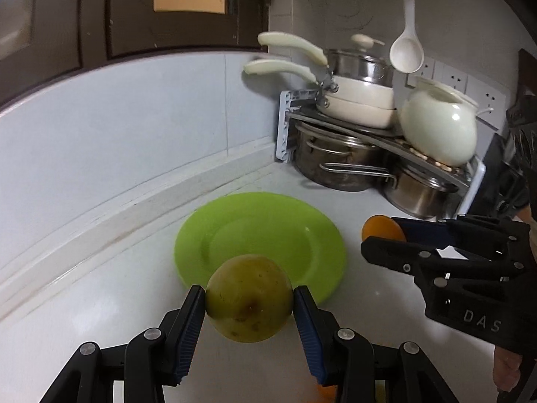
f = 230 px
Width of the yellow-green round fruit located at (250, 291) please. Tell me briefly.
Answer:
That'd be about 0.042 m.
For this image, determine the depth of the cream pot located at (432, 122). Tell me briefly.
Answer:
Estimated at 0.232 m.
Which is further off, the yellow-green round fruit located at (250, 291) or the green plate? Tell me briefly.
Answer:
That's the green plate.
